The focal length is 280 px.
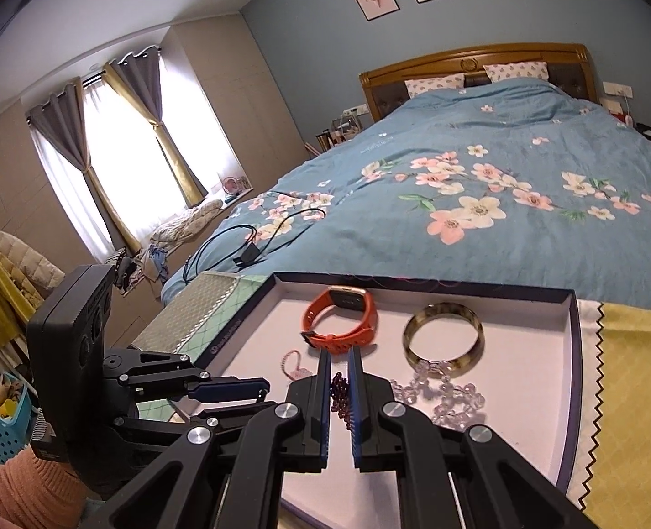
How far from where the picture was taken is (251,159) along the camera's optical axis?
2403 mm

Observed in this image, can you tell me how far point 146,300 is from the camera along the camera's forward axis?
70.73 inches

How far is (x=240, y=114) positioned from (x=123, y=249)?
5.080 feet

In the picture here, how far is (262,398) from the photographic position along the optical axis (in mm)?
192

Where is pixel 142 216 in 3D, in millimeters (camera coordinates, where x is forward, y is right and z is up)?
(2068, -1611, 454)

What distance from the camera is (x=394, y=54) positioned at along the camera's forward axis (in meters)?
1.71

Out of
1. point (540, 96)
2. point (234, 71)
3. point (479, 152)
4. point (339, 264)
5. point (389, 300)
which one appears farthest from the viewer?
point (234, 71)

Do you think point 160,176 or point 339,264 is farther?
point 160,176

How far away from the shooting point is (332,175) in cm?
109.3

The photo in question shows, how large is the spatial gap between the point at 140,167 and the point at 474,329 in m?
2.68

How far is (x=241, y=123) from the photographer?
89.39 inches

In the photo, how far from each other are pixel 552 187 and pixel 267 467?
68.2cm

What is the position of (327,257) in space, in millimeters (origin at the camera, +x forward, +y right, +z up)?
(494, 4, 13)

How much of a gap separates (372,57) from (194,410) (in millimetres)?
2490

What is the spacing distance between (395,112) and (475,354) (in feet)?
6.02

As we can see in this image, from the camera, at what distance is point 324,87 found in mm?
2257

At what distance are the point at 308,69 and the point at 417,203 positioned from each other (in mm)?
2469

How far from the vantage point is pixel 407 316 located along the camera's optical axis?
0.23 metres

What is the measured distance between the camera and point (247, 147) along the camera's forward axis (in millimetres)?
2351

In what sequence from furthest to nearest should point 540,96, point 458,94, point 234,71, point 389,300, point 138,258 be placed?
point 234,71, point 138,258, point 458,94, point 540,96, point 389,300

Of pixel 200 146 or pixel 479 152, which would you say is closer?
pixel 479 152

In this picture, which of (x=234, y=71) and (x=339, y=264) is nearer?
(x=339, y=264)

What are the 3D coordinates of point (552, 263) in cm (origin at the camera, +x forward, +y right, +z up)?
(27.7, 29.4, 0.9)
